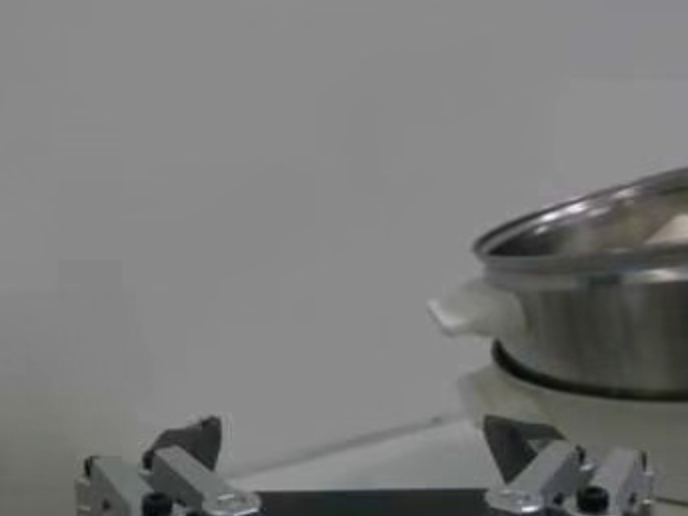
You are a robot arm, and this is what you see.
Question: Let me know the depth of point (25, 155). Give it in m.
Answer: roughly 0.696 m

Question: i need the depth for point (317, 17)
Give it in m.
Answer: roughly 0.682 m

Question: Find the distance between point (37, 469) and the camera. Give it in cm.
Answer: roughly 73.9 cm

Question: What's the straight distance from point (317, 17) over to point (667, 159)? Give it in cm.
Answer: roughly 39.5 cm

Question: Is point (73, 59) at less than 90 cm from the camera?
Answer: yes

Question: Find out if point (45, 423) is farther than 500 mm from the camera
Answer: yes

